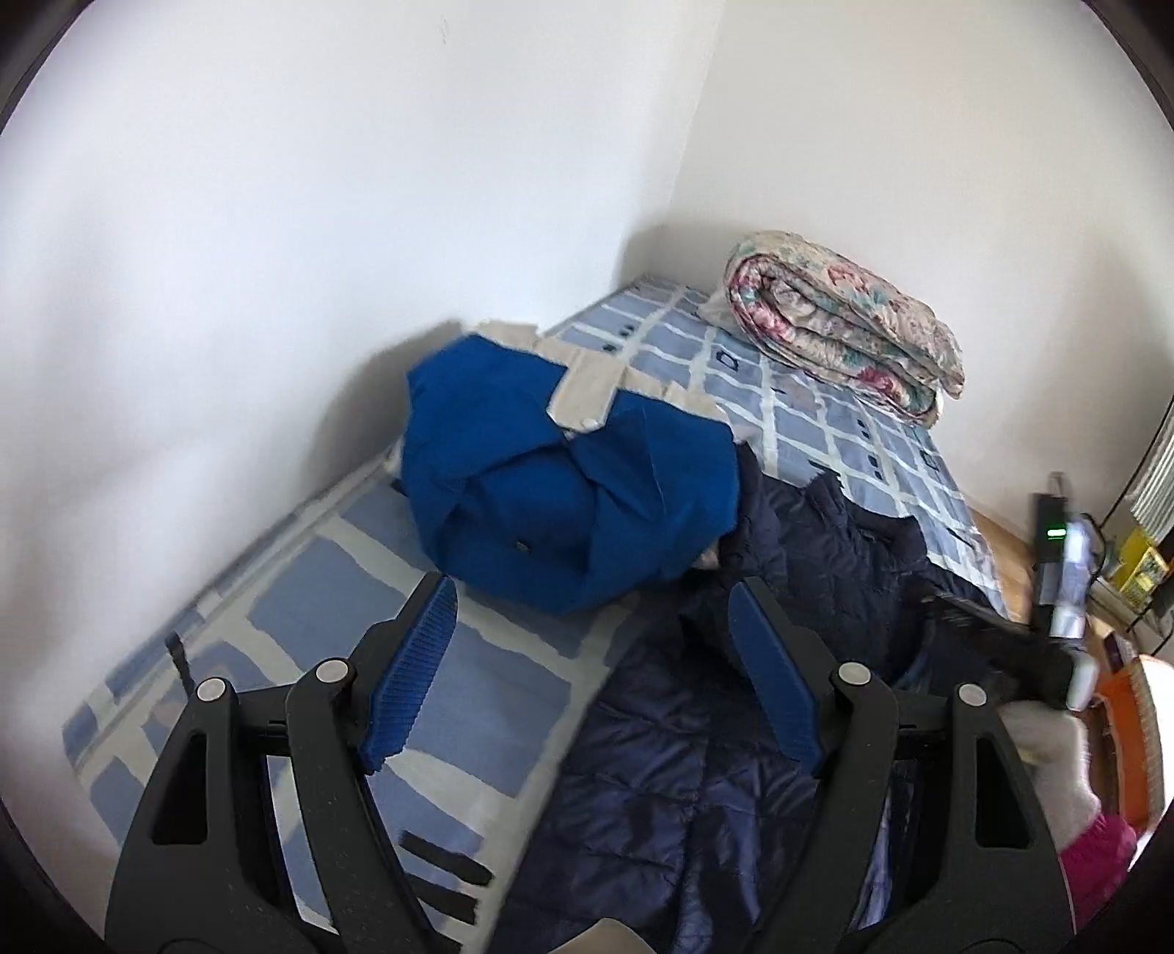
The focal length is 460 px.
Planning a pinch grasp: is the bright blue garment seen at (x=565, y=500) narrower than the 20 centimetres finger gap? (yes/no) No
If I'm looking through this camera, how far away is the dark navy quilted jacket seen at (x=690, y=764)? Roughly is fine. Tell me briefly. Approximately 28 centimetres.
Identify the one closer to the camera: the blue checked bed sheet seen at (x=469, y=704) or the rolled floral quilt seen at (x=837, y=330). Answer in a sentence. The blue checked bed sheet is closer.
